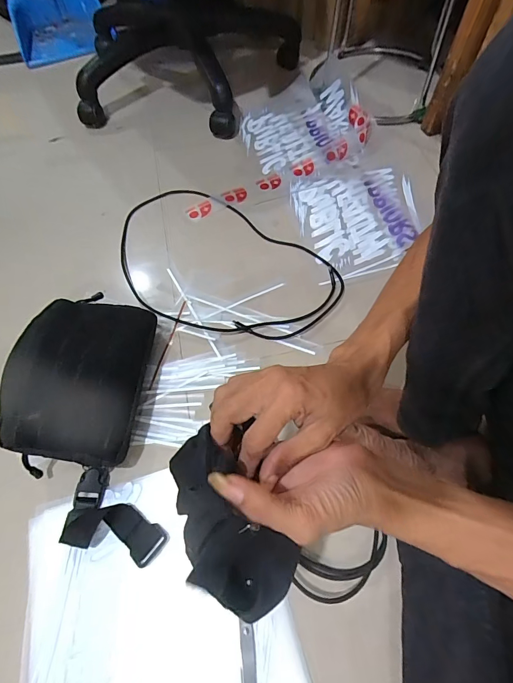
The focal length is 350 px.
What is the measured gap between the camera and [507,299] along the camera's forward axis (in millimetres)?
226

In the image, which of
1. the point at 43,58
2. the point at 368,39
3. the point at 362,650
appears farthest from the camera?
the point at 43,58

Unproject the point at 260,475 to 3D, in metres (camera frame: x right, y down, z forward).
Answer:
(0.003, 0.100, 0.262)

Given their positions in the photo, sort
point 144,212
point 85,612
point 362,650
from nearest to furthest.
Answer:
point 362,650
point 85,612
point 144,212

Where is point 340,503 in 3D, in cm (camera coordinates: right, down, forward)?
(5.6, 10.8, 23.3)

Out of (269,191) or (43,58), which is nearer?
(269,191)

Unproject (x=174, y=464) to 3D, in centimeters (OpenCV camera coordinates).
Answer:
(-6.5, 9.8, 28.0)

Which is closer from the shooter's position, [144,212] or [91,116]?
[144,212]

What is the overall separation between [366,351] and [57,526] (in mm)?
466

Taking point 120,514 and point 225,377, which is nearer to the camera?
point 120,514

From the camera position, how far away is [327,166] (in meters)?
0.80

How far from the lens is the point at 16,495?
59.3 centimetres

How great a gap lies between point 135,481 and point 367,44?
1.51 m

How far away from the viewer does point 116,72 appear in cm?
111.2

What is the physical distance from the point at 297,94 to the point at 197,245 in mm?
584

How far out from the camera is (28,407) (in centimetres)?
44.8

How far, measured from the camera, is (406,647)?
374mm

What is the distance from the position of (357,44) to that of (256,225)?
3.108 ft

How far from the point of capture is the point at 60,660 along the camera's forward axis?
15.99 inches

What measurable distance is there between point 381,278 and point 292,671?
570 millimetres

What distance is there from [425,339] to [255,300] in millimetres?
361

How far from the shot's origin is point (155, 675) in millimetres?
397

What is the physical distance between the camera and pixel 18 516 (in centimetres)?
58.5
